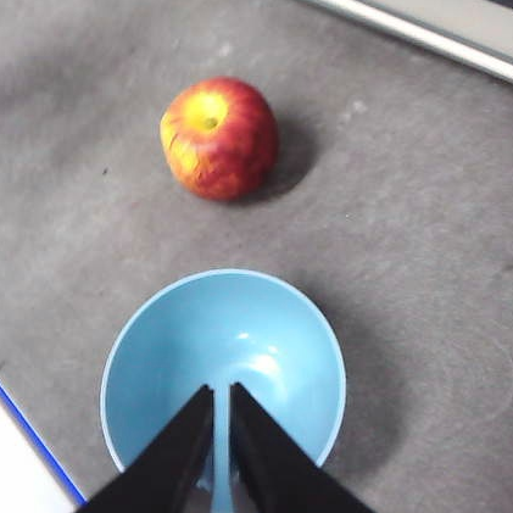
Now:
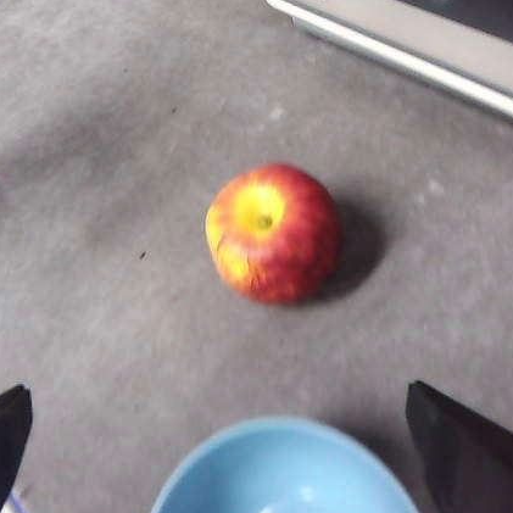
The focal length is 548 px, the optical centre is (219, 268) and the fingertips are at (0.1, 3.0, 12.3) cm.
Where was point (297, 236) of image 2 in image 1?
[238, 130]
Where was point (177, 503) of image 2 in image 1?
[137, 339]
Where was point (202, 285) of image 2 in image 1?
[159, 193]
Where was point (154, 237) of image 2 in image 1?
[115, 156]
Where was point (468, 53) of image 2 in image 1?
out of view
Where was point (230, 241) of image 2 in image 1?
[181, 138]
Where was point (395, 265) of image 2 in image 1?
[324, 168]
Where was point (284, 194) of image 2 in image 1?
[228, 98]
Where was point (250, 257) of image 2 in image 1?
[198, 150]
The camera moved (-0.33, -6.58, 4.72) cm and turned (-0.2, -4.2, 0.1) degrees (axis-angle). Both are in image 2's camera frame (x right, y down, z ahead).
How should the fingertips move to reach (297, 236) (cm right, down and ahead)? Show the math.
In image 1: (238, 130)
Lens distortion: small
With the camera's turn undone = (238, 130) rotated by (0.2, 4.2, -0.1) degrees = (278, 127)
Shift in y = 127 - 236 = -109 px
Pixels from centre = 127 - 268 = -141 px
Depth = (focal length * move down - pixels from centre * move ahead) / shift = (548 * (-6.58) - (-141) * 4.72) / (-109) = (-3605.84 - (-665.52)) / (-109) = -2940.32 / (-109) = 27.0 cm
Right of the camera = (x - centre x) * depth / focal length = (297 - 219) * 27.0 / 548 = 3.8 cm
Down from the camera = (y - centre y) * depth / focal length = (236 - 268) * 27.0 / 548 = -1.6 cm
Offset = (right, down, depth) - fingertips = (3.8, -1.6, 27.0) - (0.1, 3.0, 12.3) = (3.7, -4.6, 14.7) cm
Between the fingers? no
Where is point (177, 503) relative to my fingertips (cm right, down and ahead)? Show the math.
In image 1: (137, 339)
Lens distortion: small
With the camera's turn undone = (137, 339) rotated by (0.2, 4.2, -0.1) degrees = (178, 337)
Shift in y = 337 - 503 = -166 px
Pixels from centre = 337 - 268 = 69 px
Depth = (focal length * move down - pixels from centre * move ahead) / shift = (548 * (-6.58) - 69 * 4.72) / (-166) = (-3605.84 - 325.68) / (-166) = -3931.52 / (-166) = 23.7 cm
Right of the camera = (x - centre x) * depth / focal length = (177 - 219) * 23.7 / 548 = -1.8 cm
Down from the camera = (y - centre y) * depth / focal length = (503 - 268) * 23.7 / 548 = 10.2 cm
Offset = (right, down, depth) - fingertips = (-1.8, 10.2, 23.7) - (0.1, 3.0, 12.3) = (-1.9, 7.2, 11.4) cm
Between the fingers? no
